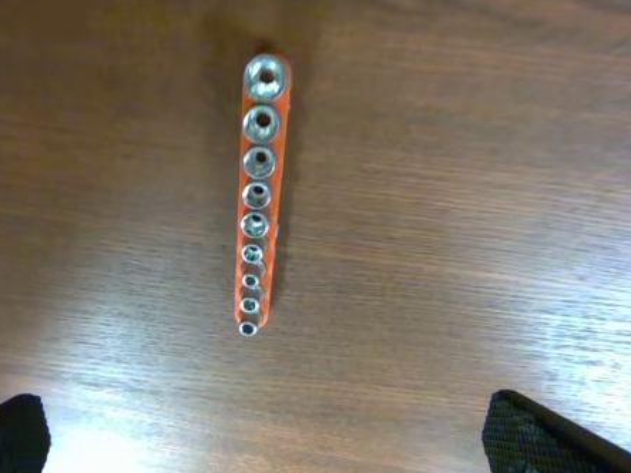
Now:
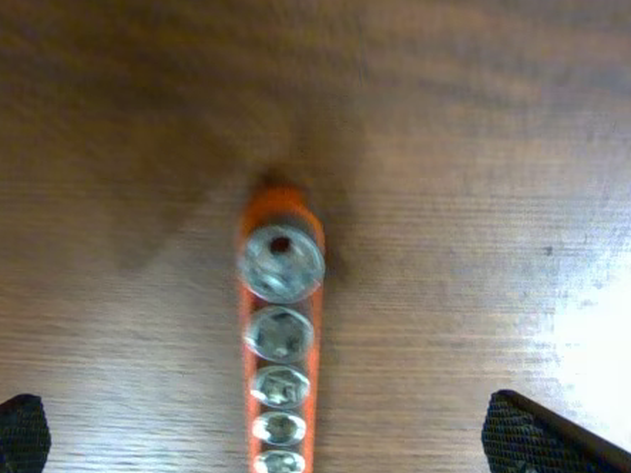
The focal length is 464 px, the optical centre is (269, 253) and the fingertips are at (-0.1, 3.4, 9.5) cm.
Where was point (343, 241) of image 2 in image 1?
[305, 92]
